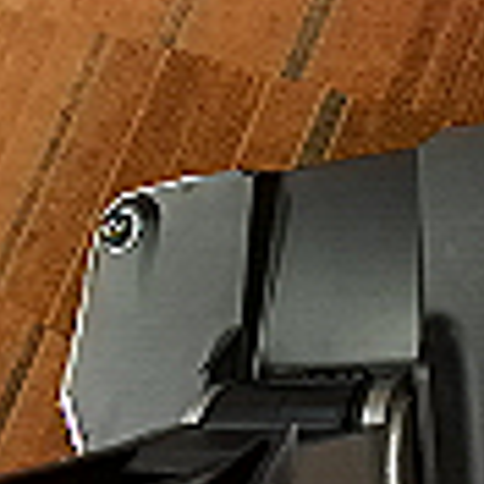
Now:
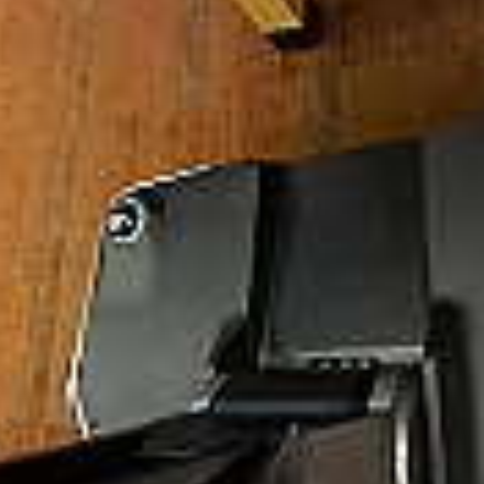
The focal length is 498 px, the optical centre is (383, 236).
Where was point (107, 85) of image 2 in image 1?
out of view
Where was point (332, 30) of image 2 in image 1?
out of view
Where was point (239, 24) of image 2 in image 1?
out of view
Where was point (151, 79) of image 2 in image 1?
out of view
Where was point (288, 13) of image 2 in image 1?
out of view
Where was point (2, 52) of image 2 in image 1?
out of view
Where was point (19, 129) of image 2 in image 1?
out of view
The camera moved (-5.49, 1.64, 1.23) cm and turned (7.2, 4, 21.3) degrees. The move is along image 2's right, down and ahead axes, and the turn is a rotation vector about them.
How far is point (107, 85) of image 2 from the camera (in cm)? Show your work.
Same point in image 1: out of view, so can't triangulate
Depth ≈ 103.6 cm
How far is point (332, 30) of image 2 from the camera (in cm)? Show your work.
Same point in image 1: out of view, so can't triangulate
Depth ≈ 87.0 cm
